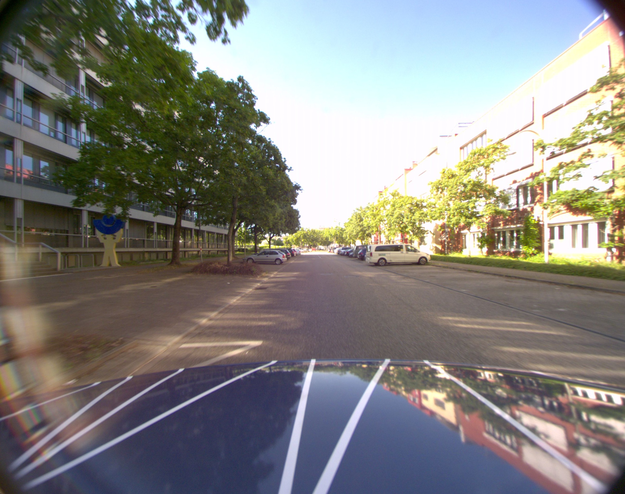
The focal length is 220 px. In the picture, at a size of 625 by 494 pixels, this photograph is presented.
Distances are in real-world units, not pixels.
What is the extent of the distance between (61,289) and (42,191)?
11578 mm

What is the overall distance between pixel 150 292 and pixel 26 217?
14963mm

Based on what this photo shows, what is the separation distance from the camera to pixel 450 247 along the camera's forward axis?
28121mm

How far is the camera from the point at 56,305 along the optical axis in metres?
5.89

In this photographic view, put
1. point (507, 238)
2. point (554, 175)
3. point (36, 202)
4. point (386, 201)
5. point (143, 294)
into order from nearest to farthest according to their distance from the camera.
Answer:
1. point (143, 294)
2. point (554, 175)
3. point (36, 202)
4. point (507, 238)
5. point (386, 201)

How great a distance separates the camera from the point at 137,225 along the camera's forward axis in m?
23.3

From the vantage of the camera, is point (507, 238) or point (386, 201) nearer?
point (507, 238)

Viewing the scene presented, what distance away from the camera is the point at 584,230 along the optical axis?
50.6 ft

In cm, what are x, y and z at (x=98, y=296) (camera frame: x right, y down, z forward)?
(-688, 148, 700)

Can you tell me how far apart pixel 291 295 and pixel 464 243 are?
1026 inches

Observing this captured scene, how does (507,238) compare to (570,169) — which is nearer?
(570,169)

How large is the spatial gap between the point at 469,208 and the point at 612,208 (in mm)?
6592

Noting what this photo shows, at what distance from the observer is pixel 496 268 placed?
47.9ft

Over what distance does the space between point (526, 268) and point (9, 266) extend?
26.5 m

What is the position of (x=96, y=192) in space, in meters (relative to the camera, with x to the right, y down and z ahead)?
(-8.00, -2.08, 8.08)

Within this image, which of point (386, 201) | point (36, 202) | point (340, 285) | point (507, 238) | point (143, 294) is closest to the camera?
point (143, 294)

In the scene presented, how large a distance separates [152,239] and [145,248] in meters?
6.39

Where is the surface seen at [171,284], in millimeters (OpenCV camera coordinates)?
(-6114, 1482, 9405)

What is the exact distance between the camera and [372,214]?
36845 millimetres

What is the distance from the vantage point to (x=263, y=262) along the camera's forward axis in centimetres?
2059

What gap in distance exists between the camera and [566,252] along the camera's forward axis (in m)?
15.4

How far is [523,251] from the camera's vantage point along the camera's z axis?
18.6m

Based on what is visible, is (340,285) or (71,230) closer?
(340,285)
